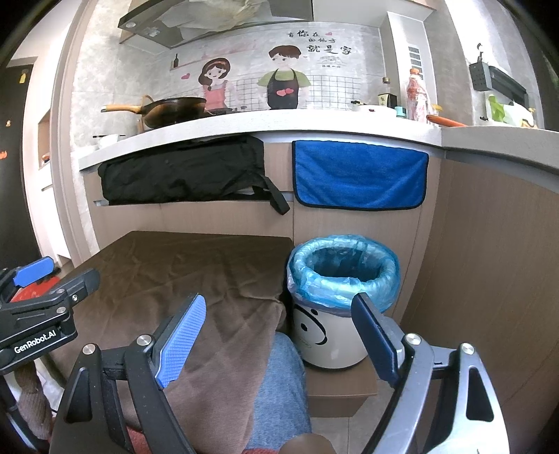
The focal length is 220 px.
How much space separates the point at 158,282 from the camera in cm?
38.9

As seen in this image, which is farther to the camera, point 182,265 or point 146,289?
point 182,265

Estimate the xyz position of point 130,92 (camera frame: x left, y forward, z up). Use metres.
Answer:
(0.839, 0.790, 0.820)

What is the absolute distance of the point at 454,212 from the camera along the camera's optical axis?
39.2 centimetres

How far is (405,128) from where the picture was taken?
40.7cm

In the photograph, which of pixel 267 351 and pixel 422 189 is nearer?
pixel 267 351

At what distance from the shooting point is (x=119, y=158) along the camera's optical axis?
0.58 m

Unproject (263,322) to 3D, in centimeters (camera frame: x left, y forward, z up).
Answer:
(2.3, 30.6, -12.9)

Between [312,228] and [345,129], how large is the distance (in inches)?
10.68

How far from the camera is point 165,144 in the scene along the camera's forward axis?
1.752 ft

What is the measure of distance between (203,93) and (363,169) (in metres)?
1.01

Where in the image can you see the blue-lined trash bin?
(344, 276)

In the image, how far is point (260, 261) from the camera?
47.7cm

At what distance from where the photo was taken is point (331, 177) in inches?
19.79

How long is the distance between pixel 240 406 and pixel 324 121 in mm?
544

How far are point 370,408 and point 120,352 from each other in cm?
76.8

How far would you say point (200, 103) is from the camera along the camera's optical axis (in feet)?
2.53

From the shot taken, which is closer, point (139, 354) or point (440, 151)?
point (139, 354)
